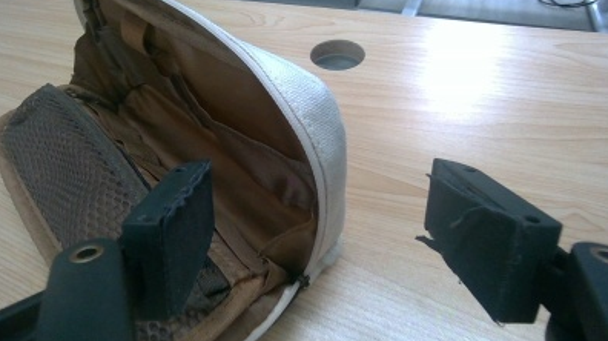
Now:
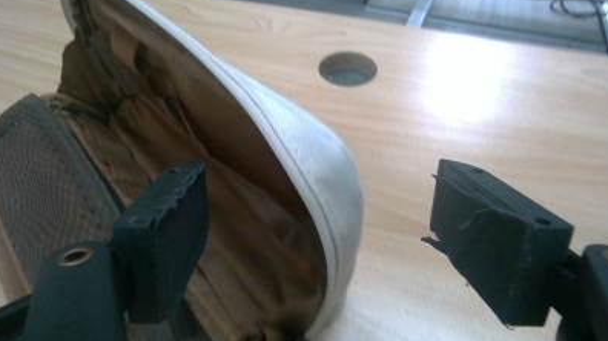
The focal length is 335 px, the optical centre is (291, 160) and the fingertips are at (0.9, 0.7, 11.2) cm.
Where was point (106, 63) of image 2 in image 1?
[114, 56]
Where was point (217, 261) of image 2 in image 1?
[223, 221]
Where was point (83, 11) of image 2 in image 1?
[93, 6]
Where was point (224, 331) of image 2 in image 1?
[233, 267]
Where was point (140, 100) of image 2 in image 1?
[145, 90]
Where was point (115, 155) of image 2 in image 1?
[127, 136]
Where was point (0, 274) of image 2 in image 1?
[32, 234]
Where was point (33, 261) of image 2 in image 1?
[59, 223]
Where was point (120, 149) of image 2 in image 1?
[130, 132]
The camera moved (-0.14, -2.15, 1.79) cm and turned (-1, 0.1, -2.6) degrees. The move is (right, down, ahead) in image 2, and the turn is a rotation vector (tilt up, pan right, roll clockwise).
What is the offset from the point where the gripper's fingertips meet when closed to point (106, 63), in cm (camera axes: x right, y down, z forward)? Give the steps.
Match in image 1: (114, 56)
Lens distortion: small
Without the rotation = (114, 56) rotated by (1, -0.1, 2.6) degrees = (117, 41)
Shift in y = 41 - 63 = -22 px
Pixels from centre = 41 - 160 = -119 px
Depth = (focal length * move down - pixels from centre * move ahead) / shift = (335 * (-2.15) - (-119) * 1.79) / (-22) = (-720.25 - (-213.01)) / (-22) = -507.24 / (-22) = 23.1 cm
Right of the camera = (x - centre x) * depth / focal length = (106 - 291) * 23.1 / 335 = -12.8 cm
Down from the camera = (y - centre y) * depth / focal length = (63 - 160) * 23.1 / 335 = -6.7 cm
From the fingertips = (right, down, depth) - fingertips = (-12.8, -6.7, 23.1) - (0.9, 0.7, 11.2) = (-13.7, -7.4, 11.9) cm
Between the fingers? no
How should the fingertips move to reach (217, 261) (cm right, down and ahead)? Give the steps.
Match in image 1: (223, 221)
Lens distortion: small
Without the rotation = (223, 221) rotated by (1, -0.1, 2.6) degrees = (220, 212)
Shift in y = 212 - 261 = -49 px
Pixels from centre = 212 - 160 = 52 px
Depth = (focal length * move down - pixels from centre * move ahead) / shift = (335 * (-2.15) - 52 * 1.79) / (-49) = (-720.25 - 93.08) / (-49) = -813.33 / (-49) = 16.6 cm
Right of the camera = (x - centre x) * depth / focal length = (217 - 291) * 16.6 / 335 = -3.7 cm
Down from the camera = (y - centre y) * depth / focal length = (261 - 160) * 16.6 / 335 = 5.0 cm
From the fingertips = (right, down, depth) - fingertips = (-3.7, 5.0, 16.6) - (0.9, 0.7, 11.2) = (-4.6, 4.3, 5.4) cm
Between the fingers? no
